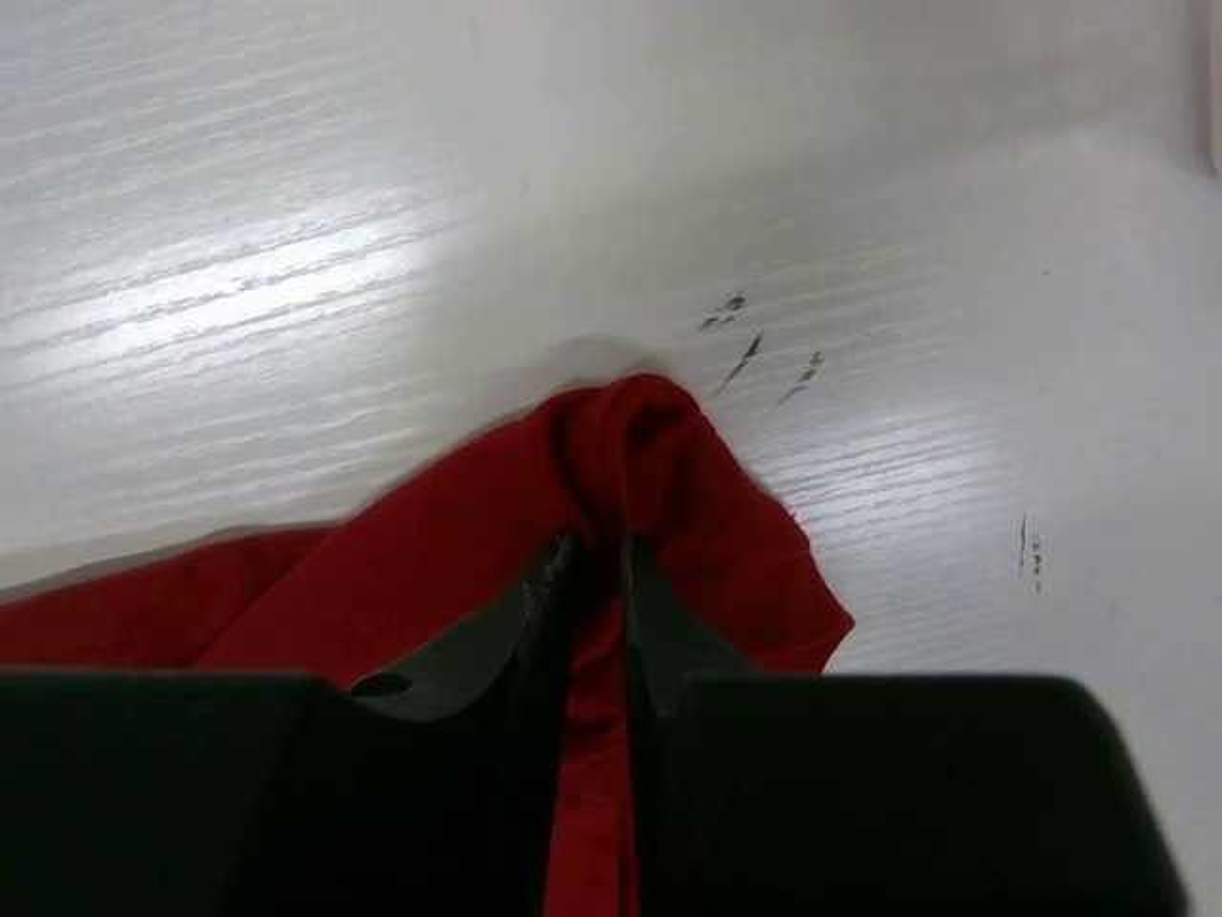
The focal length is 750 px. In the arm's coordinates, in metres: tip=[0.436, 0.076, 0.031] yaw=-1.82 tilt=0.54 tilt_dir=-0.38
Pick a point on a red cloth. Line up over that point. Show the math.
Red cloth: at (625, 457)
Going straight down, the gripper lands at: (597, 534)
Offset right in the image ≈ 0.006 m
Offset up in the image ≈ 0.016 m
Image right, in the arm's axes = (cos(yaw), sin(yaw)) = (cos(-1.82), sin(-1.82)) = (-0.247, -0.969)
Image up, in the arm's axes = (-sin(yaw), cos(yaw)) = (0.969, -0.247)
Move = offset right × image right + offset up × image up = 0.006 × (-0.247, -0.969) + 0.016 × (0.969, -0.247) = (0.014, -0.010) m
Goal = tip + move = (0.436, 0.076) + (0.014, -0.010) = (0.450, 0.066) m
Length of the move = √(0.014² + (-0.010)²) = 0.017 m
Already lined up (within 0.02 m)? 0.017 < 0.02, so yes
